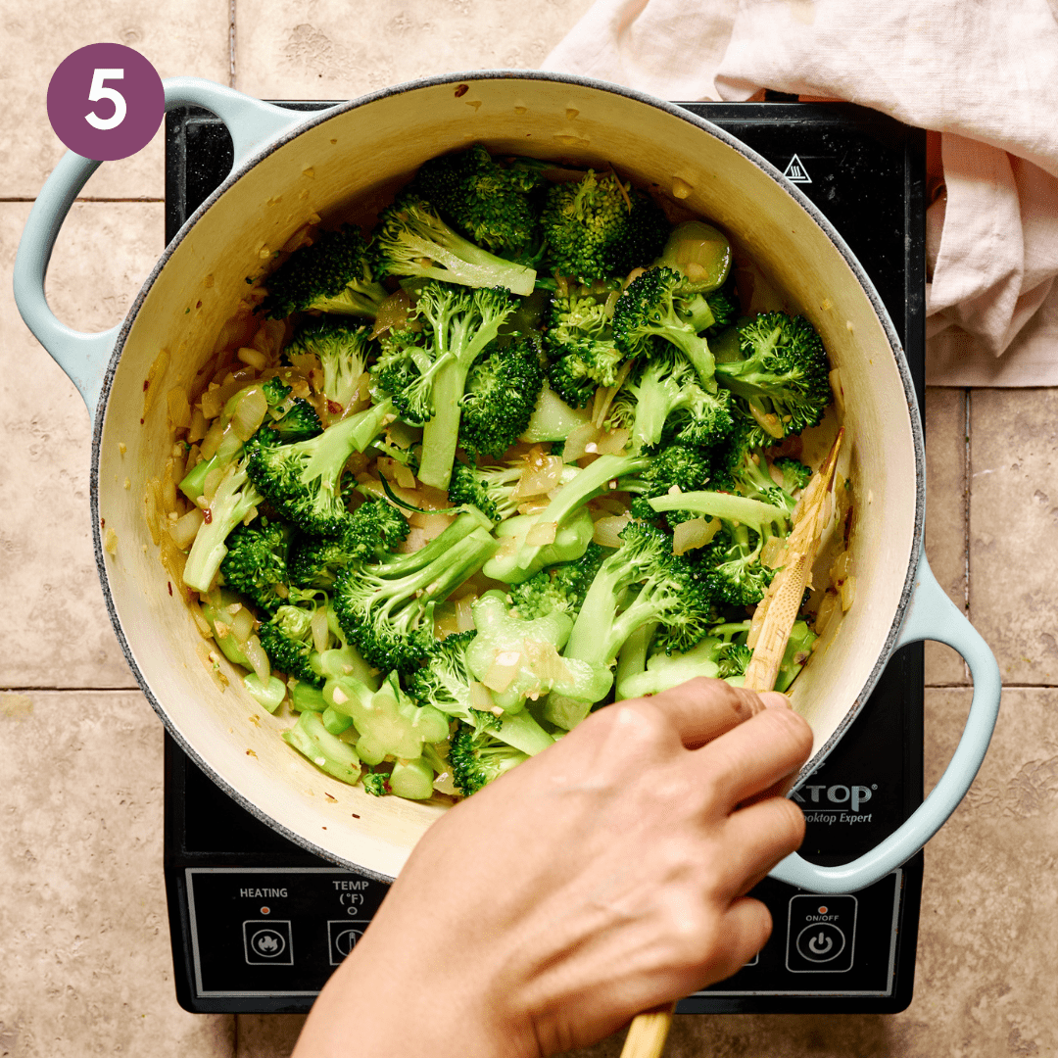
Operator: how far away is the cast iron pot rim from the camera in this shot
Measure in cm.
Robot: 41.3 centimetres
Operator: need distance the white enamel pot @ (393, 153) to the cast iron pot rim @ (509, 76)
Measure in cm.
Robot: 6.5 centimetres
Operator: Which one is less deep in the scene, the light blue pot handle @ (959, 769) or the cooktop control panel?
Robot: the light blue pot handle
